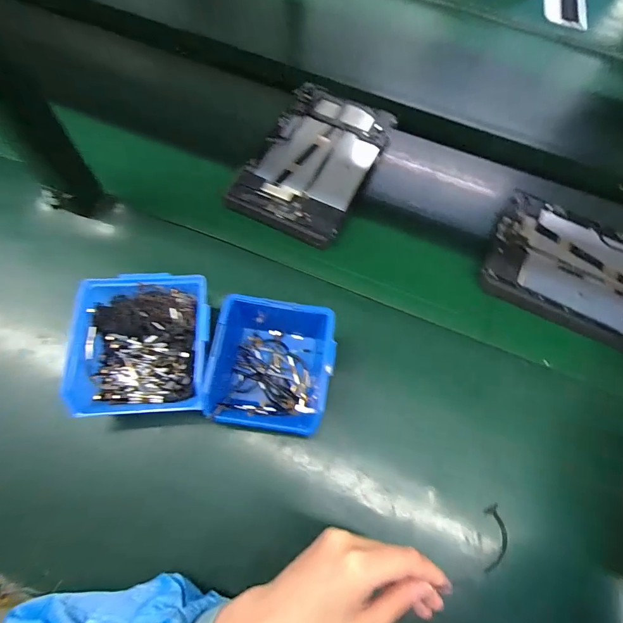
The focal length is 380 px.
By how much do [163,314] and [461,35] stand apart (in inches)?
30.02

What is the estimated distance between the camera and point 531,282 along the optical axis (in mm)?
471

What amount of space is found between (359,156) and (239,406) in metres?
0.38

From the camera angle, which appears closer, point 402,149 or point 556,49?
point 402,149

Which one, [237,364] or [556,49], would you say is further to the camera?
[556,49]

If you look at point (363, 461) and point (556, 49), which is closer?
point (363, 461)

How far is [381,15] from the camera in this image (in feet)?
2.37

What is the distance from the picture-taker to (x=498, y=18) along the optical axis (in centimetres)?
72.5

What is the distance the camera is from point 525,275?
18.65 inches

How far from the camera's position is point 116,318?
40.5 cm

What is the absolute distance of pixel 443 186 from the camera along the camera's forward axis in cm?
55.5

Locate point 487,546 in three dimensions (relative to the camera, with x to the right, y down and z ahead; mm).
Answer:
(173, 231, 374)

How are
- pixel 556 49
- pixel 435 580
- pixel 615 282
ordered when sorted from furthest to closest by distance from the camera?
1. pixel 556 49
2. pixel 615 282
3. pixel 435 580

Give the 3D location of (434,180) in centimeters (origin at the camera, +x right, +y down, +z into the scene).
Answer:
(18.1, -19.2, 55.8)

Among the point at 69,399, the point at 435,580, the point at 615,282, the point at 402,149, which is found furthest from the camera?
the point at 402,149

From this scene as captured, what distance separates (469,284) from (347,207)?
0.619ft

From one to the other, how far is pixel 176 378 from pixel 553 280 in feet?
1.52

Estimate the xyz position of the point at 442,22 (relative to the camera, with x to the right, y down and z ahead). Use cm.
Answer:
(24.7, -54.6, 71.8)

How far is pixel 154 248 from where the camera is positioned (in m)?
0.47

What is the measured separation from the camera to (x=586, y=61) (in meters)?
0.73

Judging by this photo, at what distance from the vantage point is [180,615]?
10.25 inches

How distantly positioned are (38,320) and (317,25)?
74.5 cm

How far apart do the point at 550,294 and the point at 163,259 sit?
47.6cm
